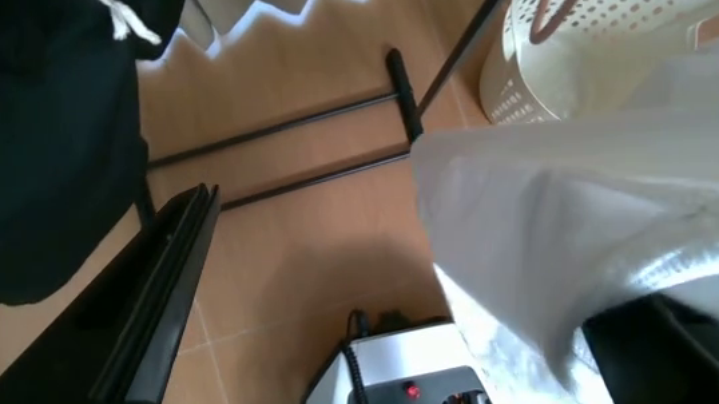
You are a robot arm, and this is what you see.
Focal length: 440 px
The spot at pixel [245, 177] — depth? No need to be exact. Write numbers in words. One hundred seventeen centimetres.
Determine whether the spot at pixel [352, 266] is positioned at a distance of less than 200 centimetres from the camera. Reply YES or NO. YES.
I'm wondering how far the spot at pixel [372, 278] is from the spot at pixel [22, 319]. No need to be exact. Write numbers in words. Ninety-five centimetres.
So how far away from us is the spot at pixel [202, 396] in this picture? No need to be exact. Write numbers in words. One hundred twelve centimetres.
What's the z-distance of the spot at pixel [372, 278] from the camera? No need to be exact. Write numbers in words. One hundred sixteen centimetres.
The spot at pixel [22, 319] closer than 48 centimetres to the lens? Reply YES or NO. NO.
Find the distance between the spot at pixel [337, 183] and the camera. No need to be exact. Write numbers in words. One hundred eighteen centimetres.
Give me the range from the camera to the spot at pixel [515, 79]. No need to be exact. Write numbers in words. Ninety centimetres.
